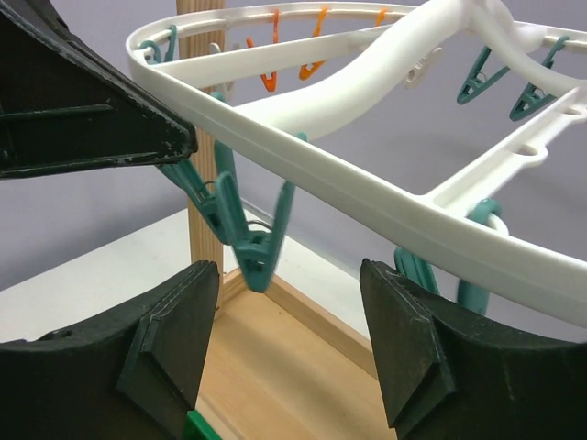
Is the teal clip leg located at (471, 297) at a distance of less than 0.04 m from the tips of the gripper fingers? No.
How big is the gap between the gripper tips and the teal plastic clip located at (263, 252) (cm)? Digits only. 1.2
